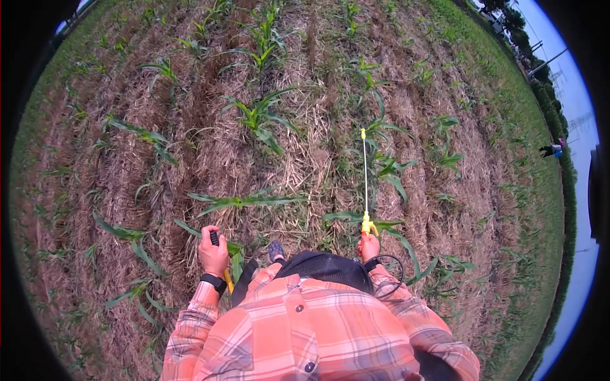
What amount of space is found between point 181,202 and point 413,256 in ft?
4.497

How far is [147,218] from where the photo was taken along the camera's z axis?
1.039 meters

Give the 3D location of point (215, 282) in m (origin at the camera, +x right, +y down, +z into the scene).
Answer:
(-0.207, 0.198, 0.376)

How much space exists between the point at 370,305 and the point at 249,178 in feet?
3.854

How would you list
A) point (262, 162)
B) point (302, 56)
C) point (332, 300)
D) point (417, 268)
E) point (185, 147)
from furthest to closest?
point (302, 56), point (262, 162), point (185, 147), point (417, 268), point (332, 300)

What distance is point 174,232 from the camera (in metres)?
0.961

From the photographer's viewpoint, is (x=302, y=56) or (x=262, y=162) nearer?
(x=262, y=162)

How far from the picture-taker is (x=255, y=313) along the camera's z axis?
8.65 inches

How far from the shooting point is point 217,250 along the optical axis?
1.336 feet

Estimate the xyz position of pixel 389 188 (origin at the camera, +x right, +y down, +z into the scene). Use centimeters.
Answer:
(63.5, -4.8, 140.2)

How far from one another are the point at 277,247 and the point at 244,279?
723 millimetres

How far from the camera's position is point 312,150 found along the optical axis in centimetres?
133.7

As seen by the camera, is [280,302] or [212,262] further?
[212,262]

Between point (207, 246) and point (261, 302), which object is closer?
point (261, 302)

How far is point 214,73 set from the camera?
3.952 feet

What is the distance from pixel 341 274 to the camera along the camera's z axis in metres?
0.363

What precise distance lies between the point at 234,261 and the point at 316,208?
0.607 m

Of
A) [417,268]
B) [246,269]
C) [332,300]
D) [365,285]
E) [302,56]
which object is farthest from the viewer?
[302,56]

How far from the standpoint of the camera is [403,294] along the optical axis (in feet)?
1.188

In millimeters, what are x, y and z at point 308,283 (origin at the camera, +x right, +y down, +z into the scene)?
(4, 167, 346)

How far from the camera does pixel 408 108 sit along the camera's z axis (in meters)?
1.559

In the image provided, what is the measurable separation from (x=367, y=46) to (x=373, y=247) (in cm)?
217.7

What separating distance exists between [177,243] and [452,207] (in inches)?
91.79
